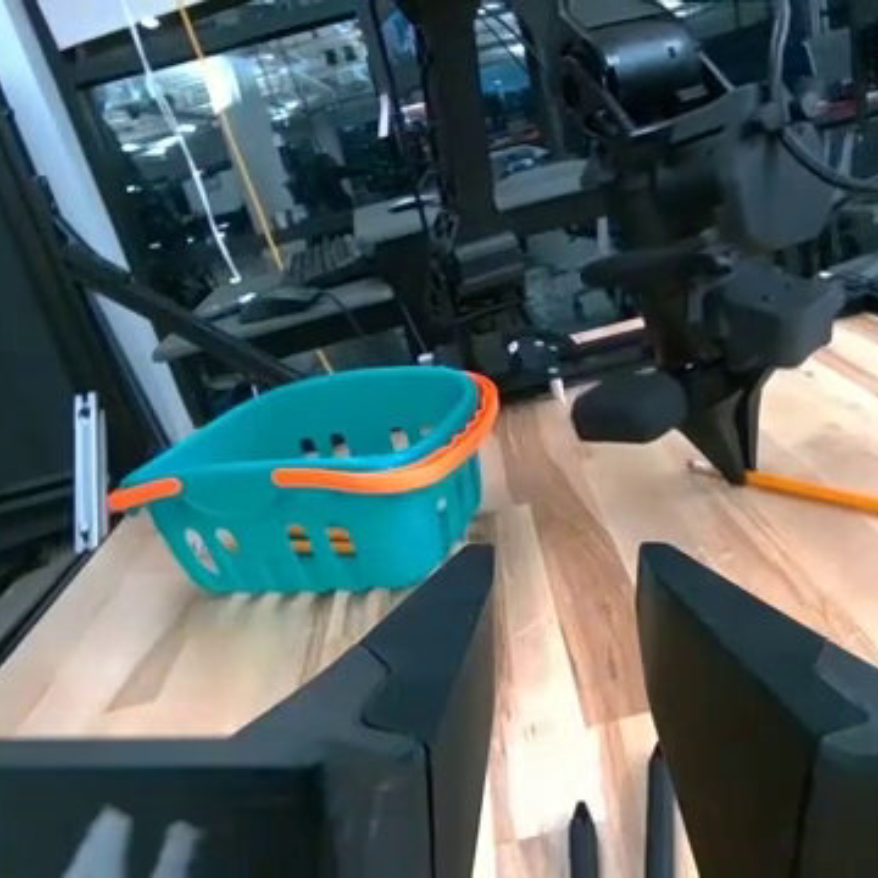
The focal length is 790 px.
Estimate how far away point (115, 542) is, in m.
0.68
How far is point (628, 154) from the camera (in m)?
0.44
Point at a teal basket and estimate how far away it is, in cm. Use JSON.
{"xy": [315, 496], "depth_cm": 45.9}
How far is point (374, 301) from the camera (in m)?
1.15
